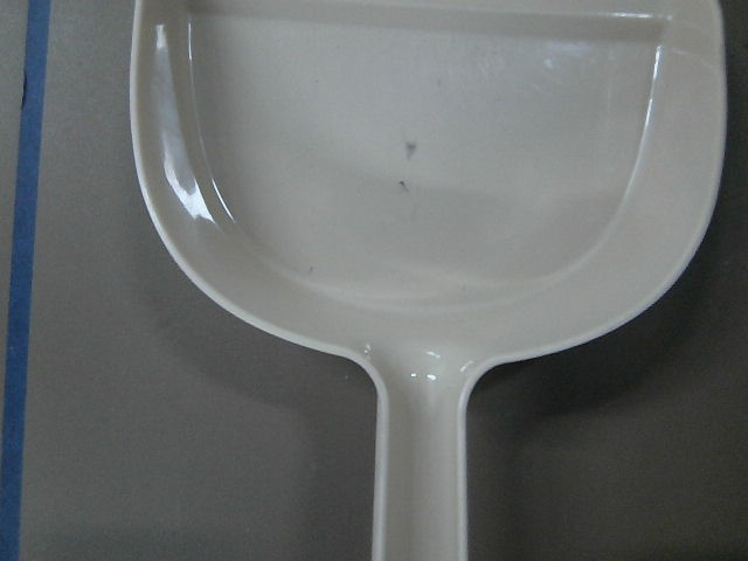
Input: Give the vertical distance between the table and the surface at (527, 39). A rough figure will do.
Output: ~0 inches.
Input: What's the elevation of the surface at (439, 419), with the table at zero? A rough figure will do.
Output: ~2 inches.
